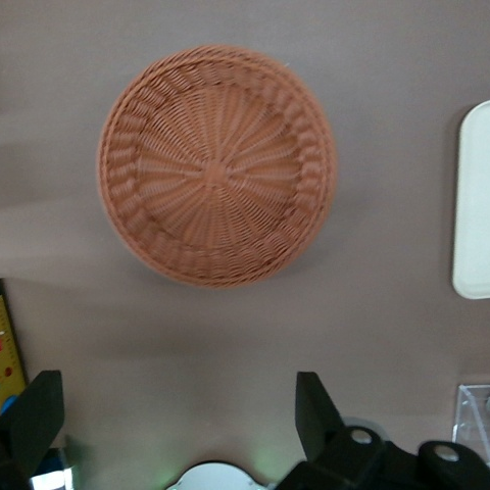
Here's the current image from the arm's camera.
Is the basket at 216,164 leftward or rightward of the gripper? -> For the basket at 216,164, it's right.
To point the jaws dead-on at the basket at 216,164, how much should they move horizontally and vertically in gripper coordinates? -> Move 0.021 metres right and 0.103 metres up.
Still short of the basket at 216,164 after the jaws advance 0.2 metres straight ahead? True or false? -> True
